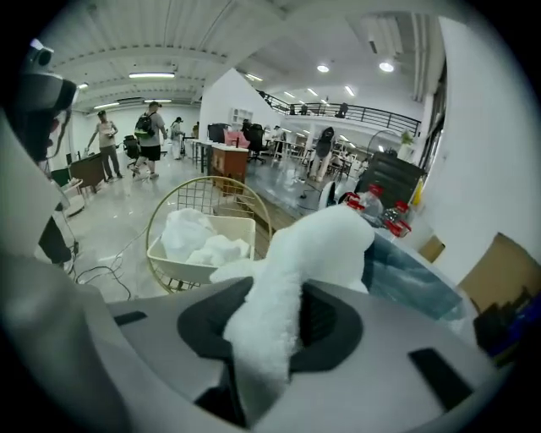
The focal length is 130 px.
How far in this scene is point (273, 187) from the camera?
6.695 ft

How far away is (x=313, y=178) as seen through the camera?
3099 mm

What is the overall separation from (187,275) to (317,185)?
2.79 metres

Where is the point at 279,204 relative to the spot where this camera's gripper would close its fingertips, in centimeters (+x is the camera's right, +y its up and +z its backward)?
(12.2, 18.0, -150.5)

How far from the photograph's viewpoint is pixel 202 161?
288.5 cm

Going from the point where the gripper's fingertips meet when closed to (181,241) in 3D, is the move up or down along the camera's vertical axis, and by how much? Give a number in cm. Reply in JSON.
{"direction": "down", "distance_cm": 3.9}

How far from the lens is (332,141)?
2.26 m

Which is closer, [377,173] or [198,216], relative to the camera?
[198,216]

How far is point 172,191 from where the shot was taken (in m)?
0.49

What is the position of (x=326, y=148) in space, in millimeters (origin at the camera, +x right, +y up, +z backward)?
(1166, 1362, -2342)

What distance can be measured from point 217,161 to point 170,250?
1.96 meters

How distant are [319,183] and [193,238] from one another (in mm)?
2935

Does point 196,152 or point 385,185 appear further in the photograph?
point 196,152

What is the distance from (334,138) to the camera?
7.498 ft

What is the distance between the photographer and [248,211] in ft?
4.98

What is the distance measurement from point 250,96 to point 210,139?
300.2cm

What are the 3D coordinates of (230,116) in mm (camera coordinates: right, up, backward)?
(-1542, 3782, -4090)

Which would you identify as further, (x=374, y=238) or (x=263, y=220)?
(x=263, y=220)

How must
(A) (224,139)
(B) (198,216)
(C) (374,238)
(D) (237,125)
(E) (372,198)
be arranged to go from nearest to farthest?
(C) (374,238) < (B) (198,216) < (E) (372,198) < (A) (224,139) < (D) (237,125)

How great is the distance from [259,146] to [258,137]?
11.61 inches

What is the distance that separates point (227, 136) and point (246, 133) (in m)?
0.63

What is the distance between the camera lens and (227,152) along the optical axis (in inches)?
67.85

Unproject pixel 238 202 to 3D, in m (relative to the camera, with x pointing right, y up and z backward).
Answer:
(-0.416, 0.154, -1.648)

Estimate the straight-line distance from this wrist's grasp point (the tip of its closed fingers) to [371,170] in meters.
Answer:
1.36

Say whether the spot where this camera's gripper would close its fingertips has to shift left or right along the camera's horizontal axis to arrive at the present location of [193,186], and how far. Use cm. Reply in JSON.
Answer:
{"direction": "left", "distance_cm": 148.5}

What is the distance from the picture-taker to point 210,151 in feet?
7.01

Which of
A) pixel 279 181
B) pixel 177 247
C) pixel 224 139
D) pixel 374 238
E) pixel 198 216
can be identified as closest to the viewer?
pixel 374 238
